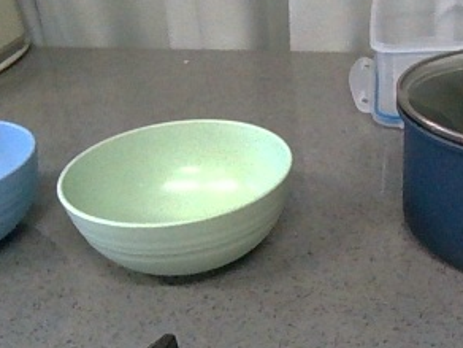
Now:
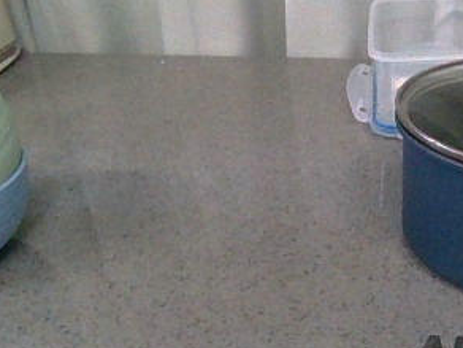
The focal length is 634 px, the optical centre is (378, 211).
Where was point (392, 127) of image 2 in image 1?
[393, 117]
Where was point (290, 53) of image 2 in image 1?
[294, 47]
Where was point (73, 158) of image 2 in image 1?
[83, 146]
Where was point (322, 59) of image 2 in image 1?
[326, 53]
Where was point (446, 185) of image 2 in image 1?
[445, 166]
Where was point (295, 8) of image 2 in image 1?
[299, 3]
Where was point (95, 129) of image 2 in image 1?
[104, 119]
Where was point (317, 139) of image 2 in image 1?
[321, 129]
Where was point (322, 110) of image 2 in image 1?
[325, 102]
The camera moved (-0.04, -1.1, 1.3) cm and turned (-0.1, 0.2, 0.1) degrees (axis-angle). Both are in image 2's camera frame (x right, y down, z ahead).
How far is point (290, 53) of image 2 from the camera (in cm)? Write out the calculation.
Match in image 1: (294, 47)
Lens distortion: small
Corrected for the turn = (294, 47) rotated by (0.1, -0.2, -0.1) degrees = (291, 46)
Disparity in y = 46 - 53 = -7 px, too small to triangulate
Depth by eye ~ 74.7 cm
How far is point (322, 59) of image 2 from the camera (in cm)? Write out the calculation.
Match in image 1: (326, 53)
Lens distortion: small
Corrected for the turn = (326, 53) rotated by (0.1, -0.2, -0.1) degrees = (323, 52)
Disparity in y = 52 - 59 = -7 px, too small to triangulate
Depth by eye ~ 73.8 cm
